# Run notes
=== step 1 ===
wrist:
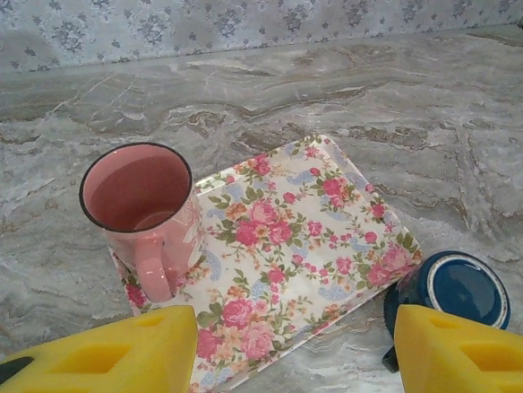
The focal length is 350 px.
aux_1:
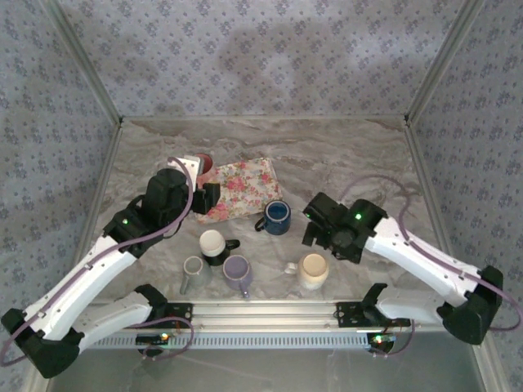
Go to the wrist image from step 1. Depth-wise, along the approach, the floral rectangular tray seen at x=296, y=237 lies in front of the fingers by 26.9 centimeters.
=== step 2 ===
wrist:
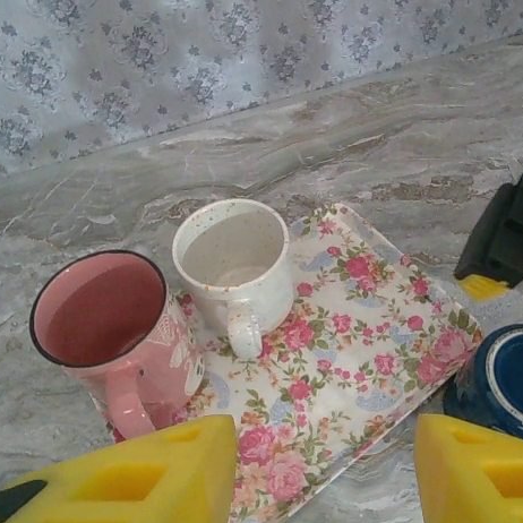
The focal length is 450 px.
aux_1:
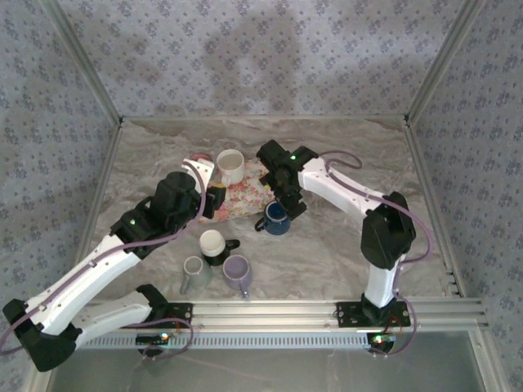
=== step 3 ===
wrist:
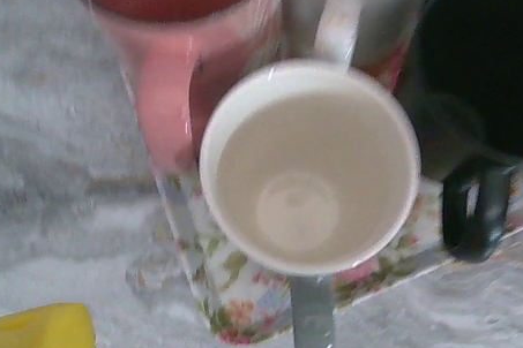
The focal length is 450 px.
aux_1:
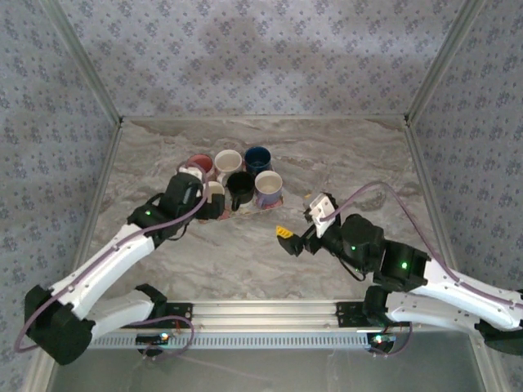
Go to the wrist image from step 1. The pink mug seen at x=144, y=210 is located 30.6 centimeters from the end effector's fingertips.
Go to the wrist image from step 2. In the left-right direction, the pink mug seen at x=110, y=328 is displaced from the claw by 16.6 centimeters to the left.
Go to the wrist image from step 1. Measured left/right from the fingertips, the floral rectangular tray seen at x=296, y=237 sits 0.2 centimeters to the right.
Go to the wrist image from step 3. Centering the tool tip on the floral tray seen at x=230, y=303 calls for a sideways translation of 4.6 centimeters to the left.
